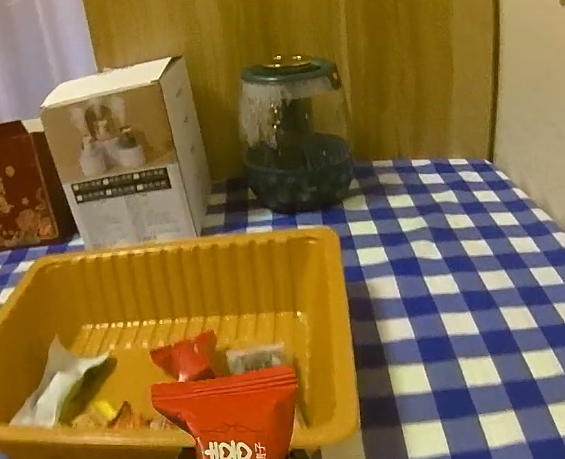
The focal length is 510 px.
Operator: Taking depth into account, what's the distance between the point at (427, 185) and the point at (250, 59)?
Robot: I get 26.2 centimetres.
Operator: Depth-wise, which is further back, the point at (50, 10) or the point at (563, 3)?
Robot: The point at (50, 10), by depth.
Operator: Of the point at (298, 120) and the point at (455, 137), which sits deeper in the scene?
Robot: The farther one is the point at (455, 137).
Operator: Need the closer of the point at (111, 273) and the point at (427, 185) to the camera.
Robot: The point at (111, 273) is closer.
